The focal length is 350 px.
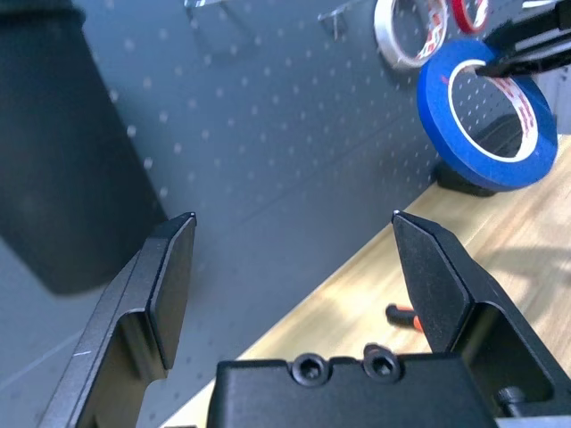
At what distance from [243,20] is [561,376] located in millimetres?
288

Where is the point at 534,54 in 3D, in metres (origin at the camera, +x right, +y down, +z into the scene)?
(0.187, -0.121, 0.261)

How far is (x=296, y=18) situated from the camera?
0.998ft

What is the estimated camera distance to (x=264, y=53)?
0.291m

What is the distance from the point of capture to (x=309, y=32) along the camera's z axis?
316 millimetres

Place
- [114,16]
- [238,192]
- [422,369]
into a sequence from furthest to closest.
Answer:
[238,192], [114,16], [422,369]

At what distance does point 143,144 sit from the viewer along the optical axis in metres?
0.244

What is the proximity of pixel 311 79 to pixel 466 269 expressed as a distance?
28.0 centimetres

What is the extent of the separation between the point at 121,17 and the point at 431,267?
0.764ft

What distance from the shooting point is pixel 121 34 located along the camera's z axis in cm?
22.1

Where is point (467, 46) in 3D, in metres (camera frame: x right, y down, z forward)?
(0.150, -0.139, 0.285)

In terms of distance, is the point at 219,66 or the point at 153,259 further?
the point at 219,66

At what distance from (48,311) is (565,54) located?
15.91 inches

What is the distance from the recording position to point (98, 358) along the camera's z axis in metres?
0.067

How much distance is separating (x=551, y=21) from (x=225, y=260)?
312 mm

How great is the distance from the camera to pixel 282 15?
11.59 inches

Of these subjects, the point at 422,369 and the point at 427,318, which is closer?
the point at 422,369

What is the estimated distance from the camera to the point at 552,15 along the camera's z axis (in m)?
0.255

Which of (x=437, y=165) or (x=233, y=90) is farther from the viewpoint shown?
(x=437, y=165)

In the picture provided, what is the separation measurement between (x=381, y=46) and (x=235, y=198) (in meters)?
0.239

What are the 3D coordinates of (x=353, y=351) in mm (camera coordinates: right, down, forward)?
(66, 130, 335)

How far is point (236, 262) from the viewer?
318mm

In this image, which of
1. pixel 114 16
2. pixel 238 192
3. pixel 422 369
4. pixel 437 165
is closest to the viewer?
pixel 422 369
